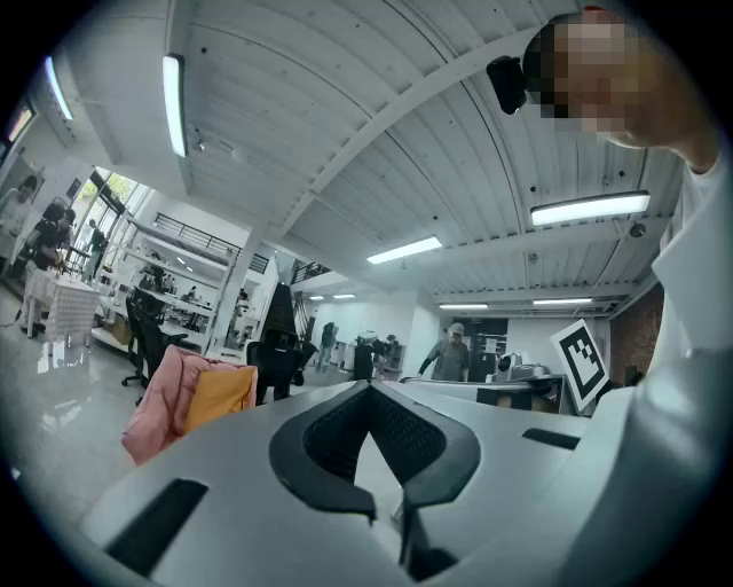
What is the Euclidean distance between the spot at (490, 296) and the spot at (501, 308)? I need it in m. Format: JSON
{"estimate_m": 0.57}
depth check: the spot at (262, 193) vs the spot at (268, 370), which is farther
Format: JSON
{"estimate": "spot at (262, 193)"}
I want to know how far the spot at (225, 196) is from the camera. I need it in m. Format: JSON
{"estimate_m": 2.12}
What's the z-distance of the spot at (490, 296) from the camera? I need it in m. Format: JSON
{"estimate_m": 3.39}
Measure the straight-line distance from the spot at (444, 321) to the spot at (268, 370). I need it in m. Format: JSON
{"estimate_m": 4.75}
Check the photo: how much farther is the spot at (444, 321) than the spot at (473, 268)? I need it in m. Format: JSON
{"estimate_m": 2.04}
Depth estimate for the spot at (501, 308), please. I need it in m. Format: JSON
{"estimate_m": 3.54}
